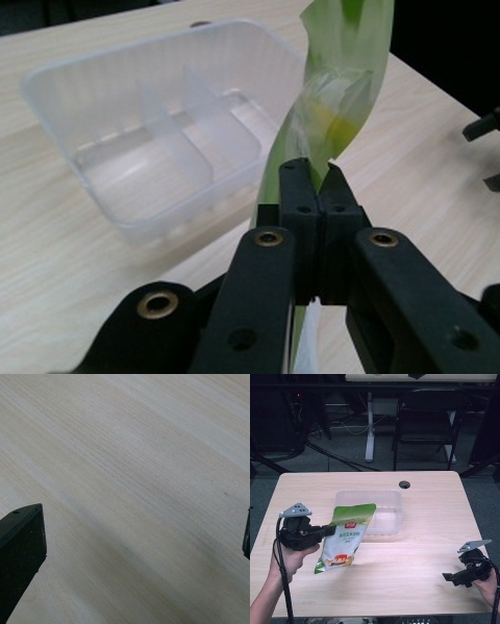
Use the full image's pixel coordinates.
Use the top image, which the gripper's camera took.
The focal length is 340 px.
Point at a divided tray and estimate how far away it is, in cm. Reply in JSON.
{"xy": [146, 133], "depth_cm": 36.4}
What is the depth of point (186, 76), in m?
0.356
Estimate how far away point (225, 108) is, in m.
0.327
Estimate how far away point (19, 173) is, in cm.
30.9
